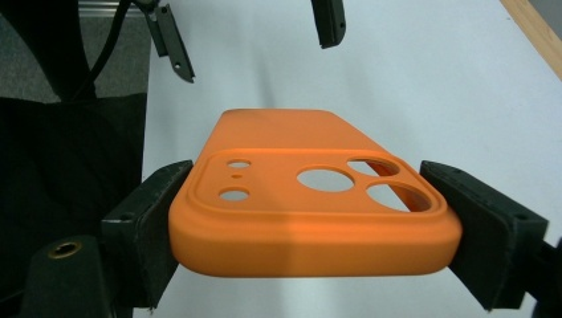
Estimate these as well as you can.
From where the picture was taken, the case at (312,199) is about 7.0 centimeters away.
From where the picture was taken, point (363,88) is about 32.0 centimeters away.
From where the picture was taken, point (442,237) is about 6.6 centimeters away.
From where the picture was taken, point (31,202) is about 23.2 centimeters away.
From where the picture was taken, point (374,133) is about 29.3 centimeters away.
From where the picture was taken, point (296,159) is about 9.1 centimeters away.
